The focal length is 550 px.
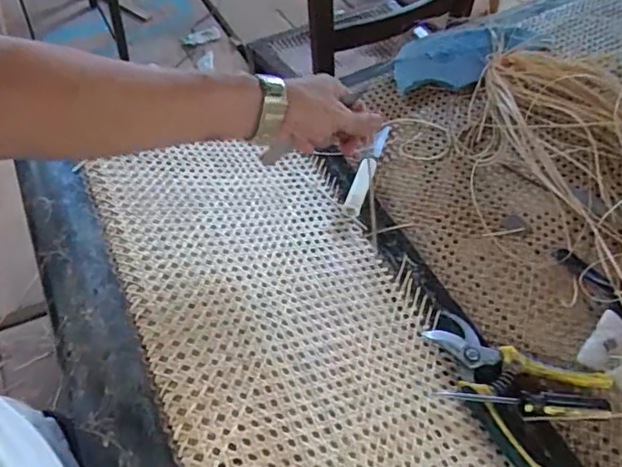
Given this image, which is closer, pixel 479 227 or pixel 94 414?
pixel 94 414

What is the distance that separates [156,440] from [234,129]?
259 millimetres

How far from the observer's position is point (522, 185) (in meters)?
0.714

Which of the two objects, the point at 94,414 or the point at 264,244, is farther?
the point at 264,244

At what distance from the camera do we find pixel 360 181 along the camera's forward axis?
710 mm

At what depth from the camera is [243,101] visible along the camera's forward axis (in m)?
0.478

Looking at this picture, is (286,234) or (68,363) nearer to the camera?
(68,363)

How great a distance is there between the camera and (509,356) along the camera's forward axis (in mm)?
558

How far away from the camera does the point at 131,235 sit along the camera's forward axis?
0.553 metres

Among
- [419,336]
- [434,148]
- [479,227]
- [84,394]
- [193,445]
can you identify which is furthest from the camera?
[434,148]

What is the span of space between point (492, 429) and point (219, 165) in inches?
17.22

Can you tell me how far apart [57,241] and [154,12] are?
7.929 feet

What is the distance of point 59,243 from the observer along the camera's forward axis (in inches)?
21.47

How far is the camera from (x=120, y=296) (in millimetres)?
500

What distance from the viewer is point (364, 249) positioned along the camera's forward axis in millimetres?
668

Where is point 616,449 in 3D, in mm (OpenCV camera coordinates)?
(294, 208, 517)

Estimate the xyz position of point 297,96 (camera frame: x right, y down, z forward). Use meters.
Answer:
(-0.012, -0.128, 0.510)

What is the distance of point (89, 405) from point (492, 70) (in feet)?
2.226

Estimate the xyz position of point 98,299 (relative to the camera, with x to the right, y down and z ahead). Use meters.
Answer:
(-0.190, 0.059, 0.499)

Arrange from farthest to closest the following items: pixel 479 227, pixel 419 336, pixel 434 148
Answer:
pixel 434 148 > pixel 479 227 > pixel 419 336

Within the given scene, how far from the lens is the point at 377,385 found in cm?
52.2

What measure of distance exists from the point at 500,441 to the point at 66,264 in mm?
445

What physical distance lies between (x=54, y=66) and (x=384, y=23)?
39.01 inches
